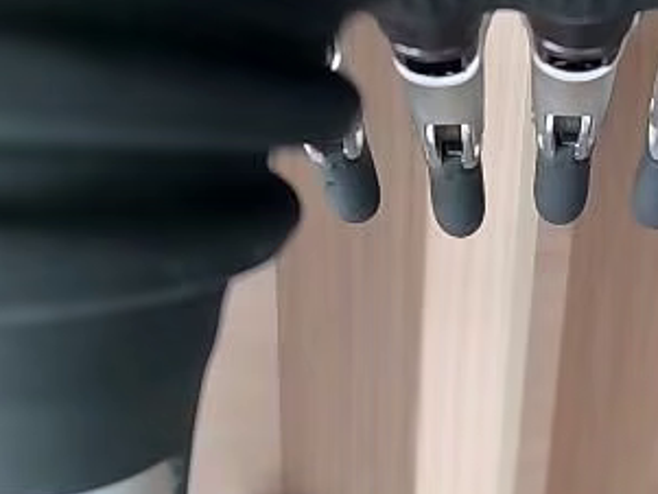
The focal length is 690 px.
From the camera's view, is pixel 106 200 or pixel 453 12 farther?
pixel 453 12

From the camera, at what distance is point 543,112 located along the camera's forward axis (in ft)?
0.502

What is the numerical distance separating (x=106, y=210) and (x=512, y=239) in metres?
0.354

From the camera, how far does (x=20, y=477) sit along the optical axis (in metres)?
0.060

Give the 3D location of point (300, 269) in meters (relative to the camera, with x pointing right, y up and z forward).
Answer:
(-0.025, -0.021, 0.609)

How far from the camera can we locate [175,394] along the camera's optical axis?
0.220ft

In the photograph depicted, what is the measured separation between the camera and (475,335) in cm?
41.2

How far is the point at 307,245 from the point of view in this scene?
595mm

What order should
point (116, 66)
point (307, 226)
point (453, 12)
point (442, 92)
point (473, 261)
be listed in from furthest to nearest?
1. point (307, 226)
2. point (473, 261)
3. point (442, 92)
4. point (453, 12)
5. point (116, 66)

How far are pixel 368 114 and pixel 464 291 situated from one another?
0.508 ft

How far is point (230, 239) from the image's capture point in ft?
0.200

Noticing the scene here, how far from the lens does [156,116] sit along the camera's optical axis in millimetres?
52

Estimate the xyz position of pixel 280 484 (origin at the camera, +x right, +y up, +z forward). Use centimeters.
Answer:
(-5.0, -23.3, 66.4)

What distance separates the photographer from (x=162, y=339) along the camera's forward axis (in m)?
0.061

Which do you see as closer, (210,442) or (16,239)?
(16,239)

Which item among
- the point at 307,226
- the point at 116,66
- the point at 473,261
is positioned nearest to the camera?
the point at 116,66

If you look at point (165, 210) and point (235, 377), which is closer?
point (165, 210)

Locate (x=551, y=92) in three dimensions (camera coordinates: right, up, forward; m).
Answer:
(0.045, 0.031, 0.144)

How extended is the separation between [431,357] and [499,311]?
74mm

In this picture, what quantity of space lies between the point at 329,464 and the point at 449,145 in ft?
1.519

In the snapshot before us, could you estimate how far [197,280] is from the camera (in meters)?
0.060

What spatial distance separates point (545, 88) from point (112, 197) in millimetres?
113
